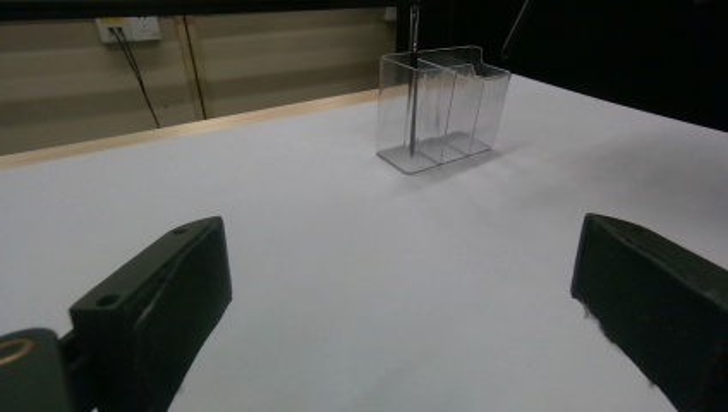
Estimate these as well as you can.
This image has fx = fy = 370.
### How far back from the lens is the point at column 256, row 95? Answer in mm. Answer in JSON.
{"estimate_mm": 1536}

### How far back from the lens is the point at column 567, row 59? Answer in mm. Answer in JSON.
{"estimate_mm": 1090}

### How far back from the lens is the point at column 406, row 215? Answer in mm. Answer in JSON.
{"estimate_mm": 309}

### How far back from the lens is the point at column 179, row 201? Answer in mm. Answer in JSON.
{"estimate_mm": 312}

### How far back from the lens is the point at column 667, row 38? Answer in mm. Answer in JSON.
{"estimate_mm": 867}

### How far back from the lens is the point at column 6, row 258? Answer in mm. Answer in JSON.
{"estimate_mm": 250}

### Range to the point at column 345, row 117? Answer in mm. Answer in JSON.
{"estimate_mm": 486}

